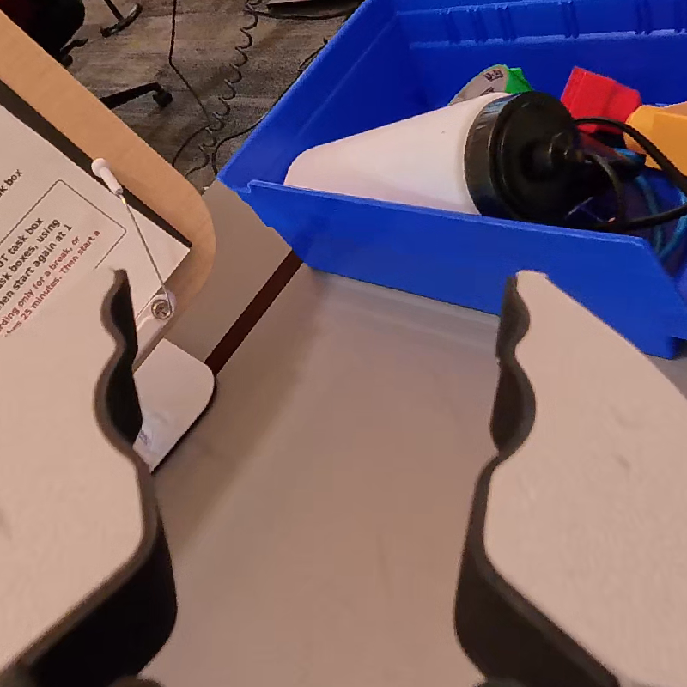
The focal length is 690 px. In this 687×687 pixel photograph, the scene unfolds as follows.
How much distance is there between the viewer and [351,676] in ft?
1.076

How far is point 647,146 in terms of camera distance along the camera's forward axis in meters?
0.382

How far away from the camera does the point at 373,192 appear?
0.396 meters

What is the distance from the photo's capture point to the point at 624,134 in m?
0.412

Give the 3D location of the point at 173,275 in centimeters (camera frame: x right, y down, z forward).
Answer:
(-10.2, -4.2, 40.9)

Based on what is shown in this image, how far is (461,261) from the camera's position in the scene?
369 millimetres

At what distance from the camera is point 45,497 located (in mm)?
77

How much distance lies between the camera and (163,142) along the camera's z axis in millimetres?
2387

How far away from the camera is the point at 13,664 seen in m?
0.061

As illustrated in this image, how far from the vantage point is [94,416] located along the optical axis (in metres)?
0.088
